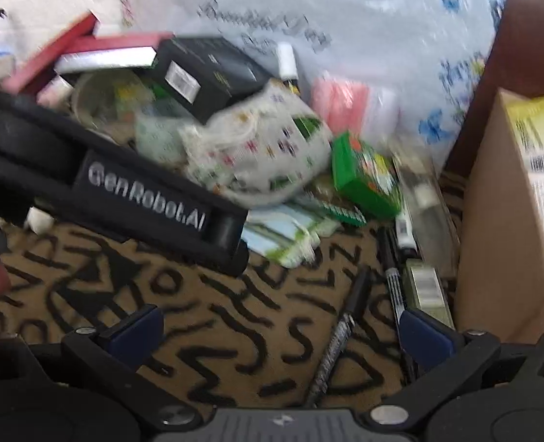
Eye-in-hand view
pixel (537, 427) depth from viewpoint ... 4 centimeters.
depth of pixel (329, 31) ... 30 centimeters.
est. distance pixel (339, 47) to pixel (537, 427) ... 33 centimeters.
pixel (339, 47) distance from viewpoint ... 30 centimeters.
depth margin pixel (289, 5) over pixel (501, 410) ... 26 centimeters.
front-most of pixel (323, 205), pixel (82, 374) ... Pixel (82, 374).
